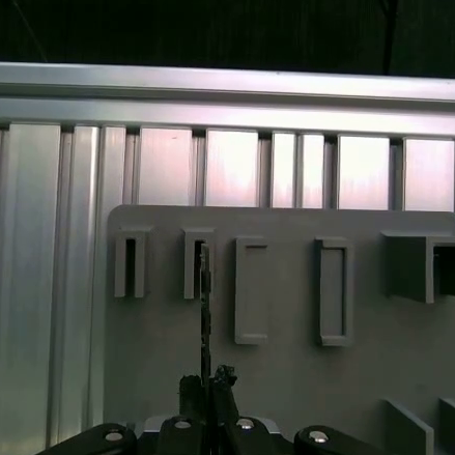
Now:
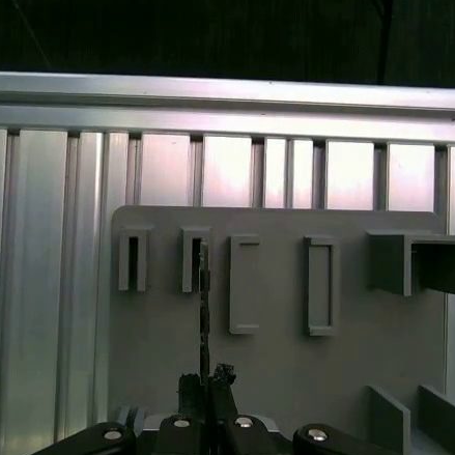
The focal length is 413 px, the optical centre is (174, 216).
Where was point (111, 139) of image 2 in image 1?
[107, 134]
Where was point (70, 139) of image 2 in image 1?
[64, 134]
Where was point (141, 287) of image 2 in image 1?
[139, 293]
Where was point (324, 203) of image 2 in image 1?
[336, 203]
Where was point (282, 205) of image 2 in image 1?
[291, 205]
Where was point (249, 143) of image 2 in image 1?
[255, 138]
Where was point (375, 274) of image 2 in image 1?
[392, 279]
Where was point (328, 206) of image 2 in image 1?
[340, 206]
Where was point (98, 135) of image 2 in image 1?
[94, 129]
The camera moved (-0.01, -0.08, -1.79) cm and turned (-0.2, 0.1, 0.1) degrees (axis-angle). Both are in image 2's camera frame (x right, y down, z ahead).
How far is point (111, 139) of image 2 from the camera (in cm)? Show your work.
Match in image 1: (107, 134)
Lens distortion: small
Corrected for the turn = (107, 134) rotated by (0.2, -0.1, -0.1) degrees = (106, 133)
Shift in y = 133 - 139 = -6 px, too small to triangulate
Depth ≈ 26.3 cm
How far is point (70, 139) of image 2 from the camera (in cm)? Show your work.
Match in image 1: (64, 134)
Lens distortion: small
Corrected for the turn = (64, 134) rotated by (0.2, -0.1, -0.1) degrees = (63, 133)
Shift in x = 63 - 70 = -7 px, too small to triangulate
Depth ≈ 26.6 cm
